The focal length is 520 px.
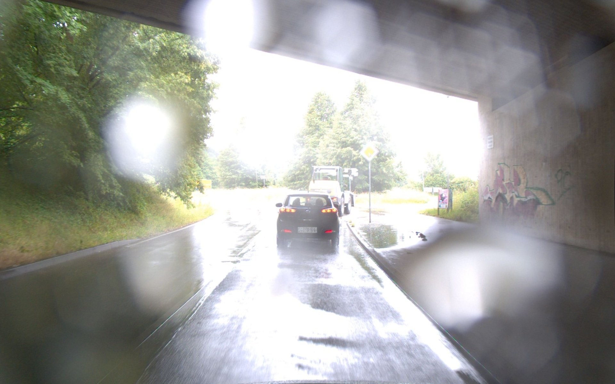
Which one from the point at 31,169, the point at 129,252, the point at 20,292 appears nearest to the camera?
the point at 20,292

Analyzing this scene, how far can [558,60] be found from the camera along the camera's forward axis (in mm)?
13300

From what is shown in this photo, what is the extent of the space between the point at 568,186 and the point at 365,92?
41.1 m

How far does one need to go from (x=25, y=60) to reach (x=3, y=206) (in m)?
4.04

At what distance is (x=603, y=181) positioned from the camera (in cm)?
1122

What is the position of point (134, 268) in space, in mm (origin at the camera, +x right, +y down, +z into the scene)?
(-3406, 1446, 9875)

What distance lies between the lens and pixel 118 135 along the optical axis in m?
18.5

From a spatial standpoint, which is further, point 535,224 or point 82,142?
point 82,142

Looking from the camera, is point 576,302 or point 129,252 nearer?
point 576,302

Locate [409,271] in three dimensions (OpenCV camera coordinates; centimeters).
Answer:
(170, 138, 909)

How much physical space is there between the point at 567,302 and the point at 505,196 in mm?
10555

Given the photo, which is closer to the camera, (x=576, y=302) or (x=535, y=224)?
(x=576, y=302)

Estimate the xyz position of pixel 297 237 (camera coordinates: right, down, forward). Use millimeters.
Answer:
(-381, 1198, 13350)

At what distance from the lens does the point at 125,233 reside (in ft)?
55.9

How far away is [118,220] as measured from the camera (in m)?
19.6

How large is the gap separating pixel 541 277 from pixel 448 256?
270 cm

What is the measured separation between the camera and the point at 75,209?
1765 cm

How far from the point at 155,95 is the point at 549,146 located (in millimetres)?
11232

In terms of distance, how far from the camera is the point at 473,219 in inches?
786

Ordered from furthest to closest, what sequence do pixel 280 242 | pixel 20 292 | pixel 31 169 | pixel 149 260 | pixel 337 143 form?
pixel 337 143
pixel 31 169
pixel 280 242
pixel 149 260
pixel 20 292

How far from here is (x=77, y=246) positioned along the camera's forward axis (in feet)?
39.6

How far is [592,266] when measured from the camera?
900 centimetres

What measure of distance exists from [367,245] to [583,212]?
511 cm
